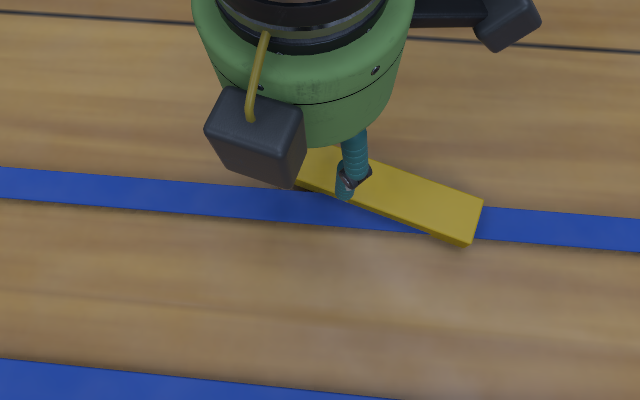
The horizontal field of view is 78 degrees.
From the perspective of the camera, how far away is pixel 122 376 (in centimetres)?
28.4

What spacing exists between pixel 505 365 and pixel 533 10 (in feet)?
0.791

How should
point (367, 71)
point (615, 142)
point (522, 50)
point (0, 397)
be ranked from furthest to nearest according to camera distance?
1. point (522, 50)
2. point (615, 142)
3. point (0, 397)
4. point (367, 71)

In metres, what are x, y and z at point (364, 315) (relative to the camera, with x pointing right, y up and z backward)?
(0.034, -0.089, -0.302)

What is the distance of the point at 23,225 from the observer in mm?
329

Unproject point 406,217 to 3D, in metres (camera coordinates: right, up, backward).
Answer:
(0.068, -0.014, -0.308)

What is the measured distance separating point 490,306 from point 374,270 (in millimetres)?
92

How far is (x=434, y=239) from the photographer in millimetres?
320

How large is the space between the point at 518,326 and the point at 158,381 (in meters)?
0.270

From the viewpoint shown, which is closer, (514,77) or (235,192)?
(235,192)

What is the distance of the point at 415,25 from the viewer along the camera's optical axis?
167mm

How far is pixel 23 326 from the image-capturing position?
11.94 inches

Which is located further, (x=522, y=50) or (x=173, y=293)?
(x=522, y=50)

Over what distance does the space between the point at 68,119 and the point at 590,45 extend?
0.498 m

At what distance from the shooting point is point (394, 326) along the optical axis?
29.9 centimetres

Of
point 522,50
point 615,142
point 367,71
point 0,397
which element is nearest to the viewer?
point 367,71

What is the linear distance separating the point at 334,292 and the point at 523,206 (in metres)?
0.173

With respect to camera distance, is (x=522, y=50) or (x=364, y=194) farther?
(x=522, y=50)

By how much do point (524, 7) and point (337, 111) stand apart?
0.092m

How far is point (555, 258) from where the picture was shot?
0.314 metres

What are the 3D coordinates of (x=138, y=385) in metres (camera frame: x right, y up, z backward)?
(-0.131, -0.133, -0.282)

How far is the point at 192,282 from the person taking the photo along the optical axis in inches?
12.29

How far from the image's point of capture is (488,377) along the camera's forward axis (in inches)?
11.29
